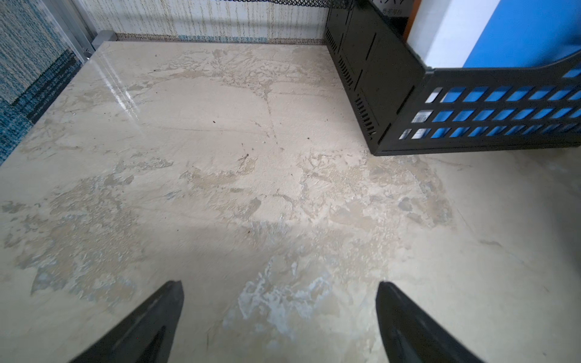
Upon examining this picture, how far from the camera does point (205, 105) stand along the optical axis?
0.252 m

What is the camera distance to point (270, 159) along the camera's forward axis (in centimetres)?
21.0

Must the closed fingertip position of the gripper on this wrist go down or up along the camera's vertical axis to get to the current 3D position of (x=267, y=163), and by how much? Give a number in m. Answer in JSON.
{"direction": "up", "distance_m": 0.063}

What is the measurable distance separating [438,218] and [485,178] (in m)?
0.083

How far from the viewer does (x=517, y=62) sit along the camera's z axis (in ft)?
0.533

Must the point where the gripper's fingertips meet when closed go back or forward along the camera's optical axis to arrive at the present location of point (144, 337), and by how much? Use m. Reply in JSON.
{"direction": "back", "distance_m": 0.027}

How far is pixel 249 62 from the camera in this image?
1.016 ft

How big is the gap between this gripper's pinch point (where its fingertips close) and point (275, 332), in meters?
0.060

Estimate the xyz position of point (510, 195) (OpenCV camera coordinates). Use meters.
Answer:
(0.230, 0.018, 0.202)

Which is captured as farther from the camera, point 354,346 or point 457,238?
point 457,238

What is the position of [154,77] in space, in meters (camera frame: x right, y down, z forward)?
(-0.174, -0.127, 0.279)

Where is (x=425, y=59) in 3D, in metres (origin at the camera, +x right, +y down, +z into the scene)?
(0.108, -0.082, 0.152)

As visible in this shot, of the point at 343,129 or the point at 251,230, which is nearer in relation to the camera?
the point at 251,230

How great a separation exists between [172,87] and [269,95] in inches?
5.07

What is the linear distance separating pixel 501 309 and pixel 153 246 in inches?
10.38

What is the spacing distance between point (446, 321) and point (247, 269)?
5.69 inches

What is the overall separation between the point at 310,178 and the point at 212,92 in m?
0.172

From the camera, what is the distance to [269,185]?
0.194 metres

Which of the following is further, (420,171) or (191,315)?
(420,171)

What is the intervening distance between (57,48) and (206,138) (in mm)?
325

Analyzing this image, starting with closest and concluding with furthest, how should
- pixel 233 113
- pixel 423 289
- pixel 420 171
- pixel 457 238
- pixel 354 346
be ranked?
pixel 354 346
pixel 423 289
pixel 457 238
pixel 420 171
pixel 233 113

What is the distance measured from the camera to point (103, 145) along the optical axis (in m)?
0.213

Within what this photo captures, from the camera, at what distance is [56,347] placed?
0.125 metres

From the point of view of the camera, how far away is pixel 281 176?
200 millimetres

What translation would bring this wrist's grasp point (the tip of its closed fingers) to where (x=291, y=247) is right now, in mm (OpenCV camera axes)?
(8, 3, 68)

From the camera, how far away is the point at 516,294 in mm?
153

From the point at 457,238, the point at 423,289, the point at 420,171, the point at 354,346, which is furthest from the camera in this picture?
the point at 420,171
